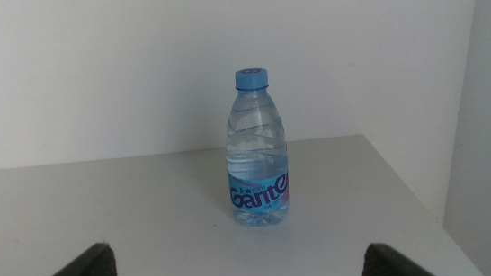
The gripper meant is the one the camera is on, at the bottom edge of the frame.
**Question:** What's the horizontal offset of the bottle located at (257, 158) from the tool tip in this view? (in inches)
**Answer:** 1.2in to the right.

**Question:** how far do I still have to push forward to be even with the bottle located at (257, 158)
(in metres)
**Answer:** 0.282m.

